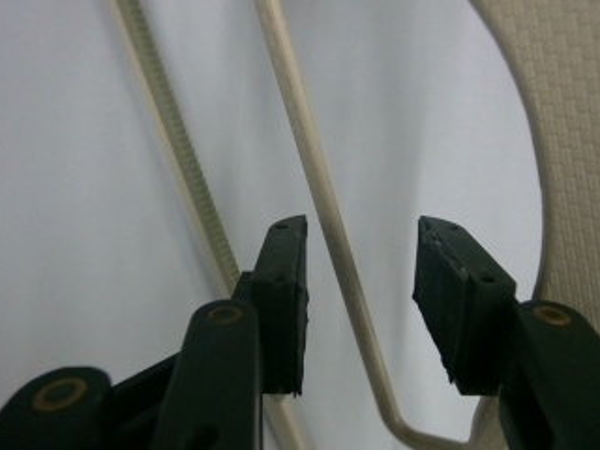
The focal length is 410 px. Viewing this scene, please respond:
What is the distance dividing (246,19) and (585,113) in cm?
12.2

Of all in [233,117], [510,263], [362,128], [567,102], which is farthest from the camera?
[510,263]

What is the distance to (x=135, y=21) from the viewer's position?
0.119 metres

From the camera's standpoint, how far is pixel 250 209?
0.517ft

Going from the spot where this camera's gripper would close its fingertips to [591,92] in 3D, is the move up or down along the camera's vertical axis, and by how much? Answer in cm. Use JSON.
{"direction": "up", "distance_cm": 3.0}

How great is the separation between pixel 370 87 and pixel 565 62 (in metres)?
0.110

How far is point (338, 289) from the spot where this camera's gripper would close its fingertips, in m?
0.071

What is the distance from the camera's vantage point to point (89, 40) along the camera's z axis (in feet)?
0.440

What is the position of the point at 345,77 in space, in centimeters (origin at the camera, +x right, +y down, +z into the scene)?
(1.9, -6.2, 17.0)

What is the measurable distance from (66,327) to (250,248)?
0.066m

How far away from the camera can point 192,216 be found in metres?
0.140

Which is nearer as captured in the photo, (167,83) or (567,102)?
(567,102)

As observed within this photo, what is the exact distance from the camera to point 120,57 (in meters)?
0.124

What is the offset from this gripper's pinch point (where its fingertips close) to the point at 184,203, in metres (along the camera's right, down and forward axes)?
(-0.055, -0.014, 0.029)

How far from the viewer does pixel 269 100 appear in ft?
0.518

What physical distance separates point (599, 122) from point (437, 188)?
124 millimetres

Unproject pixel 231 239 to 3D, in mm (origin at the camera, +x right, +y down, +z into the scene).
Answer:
(-25, 5, 153)

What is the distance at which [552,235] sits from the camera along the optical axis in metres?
0.079

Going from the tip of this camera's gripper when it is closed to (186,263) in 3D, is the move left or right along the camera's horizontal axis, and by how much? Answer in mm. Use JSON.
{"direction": "left", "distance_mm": 55}

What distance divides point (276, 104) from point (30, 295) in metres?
0.105

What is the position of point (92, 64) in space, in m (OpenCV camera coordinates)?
(-0.066, -0.052, 0.135)

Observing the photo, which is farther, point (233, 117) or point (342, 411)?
point (342, 411)

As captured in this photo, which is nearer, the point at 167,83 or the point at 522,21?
the point at 522,21

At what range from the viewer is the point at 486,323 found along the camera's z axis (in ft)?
0.241

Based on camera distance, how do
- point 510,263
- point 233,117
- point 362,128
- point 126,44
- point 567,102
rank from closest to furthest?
point 567,102 → point 126,44 → point 233,117 → point 362,128 → point 510,263

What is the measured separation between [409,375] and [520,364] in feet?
0.469

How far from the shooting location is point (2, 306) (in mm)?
130
